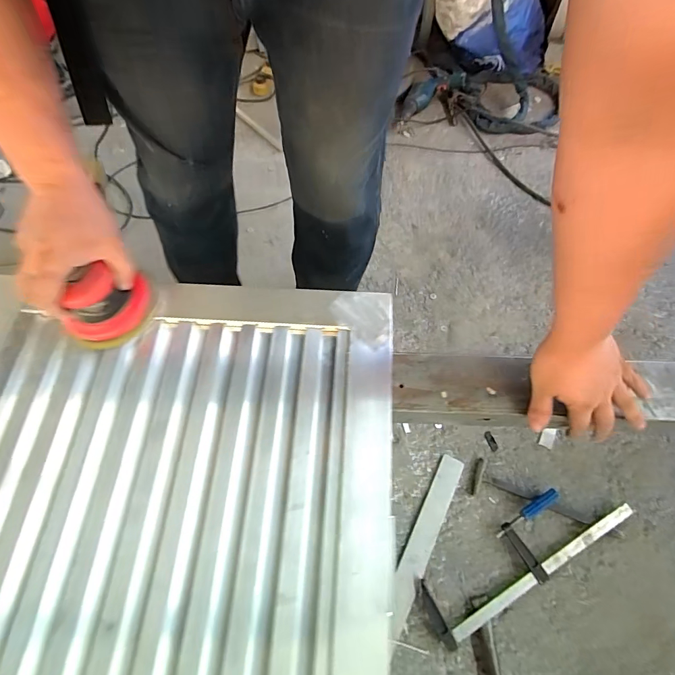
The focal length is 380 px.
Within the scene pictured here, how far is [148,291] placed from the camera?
46.3cm

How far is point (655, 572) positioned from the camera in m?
0.78

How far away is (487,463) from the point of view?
2.851 ft

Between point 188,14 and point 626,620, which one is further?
point 626,620

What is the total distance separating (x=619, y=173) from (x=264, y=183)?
1.17 m

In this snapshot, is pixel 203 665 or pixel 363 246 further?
pixel 363 246

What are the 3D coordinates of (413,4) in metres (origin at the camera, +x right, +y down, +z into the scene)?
(0.080, -0.352, 0.397)

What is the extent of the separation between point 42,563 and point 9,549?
40 mm

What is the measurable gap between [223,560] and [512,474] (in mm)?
715

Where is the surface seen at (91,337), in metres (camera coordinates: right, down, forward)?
(-0.287, 0.000, 0.438)

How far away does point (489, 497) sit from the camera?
850mm

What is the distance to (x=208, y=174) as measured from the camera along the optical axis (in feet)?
1.84

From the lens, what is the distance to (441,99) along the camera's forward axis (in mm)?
1345

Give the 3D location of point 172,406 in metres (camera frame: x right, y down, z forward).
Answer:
(-0.190, 0.079, 0.432)

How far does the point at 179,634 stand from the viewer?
34.6 cm

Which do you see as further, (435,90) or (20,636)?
(435,90)

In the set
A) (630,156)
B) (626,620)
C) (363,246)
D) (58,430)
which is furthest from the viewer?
(626,620)

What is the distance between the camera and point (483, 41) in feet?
4.28

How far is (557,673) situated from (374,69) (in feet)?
3.47

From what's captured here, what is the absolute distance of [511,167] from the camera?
1.24m

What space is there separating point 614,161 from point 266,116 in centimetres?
143.2

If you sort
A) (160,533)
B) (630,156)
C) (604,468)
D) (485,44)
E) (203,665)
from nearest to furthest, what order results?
1. (630,156)
2. (203,665)
3. (160,533)
4. (604,468)
5. (485,44)

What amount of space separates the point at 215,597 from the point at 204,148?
1.777 feet
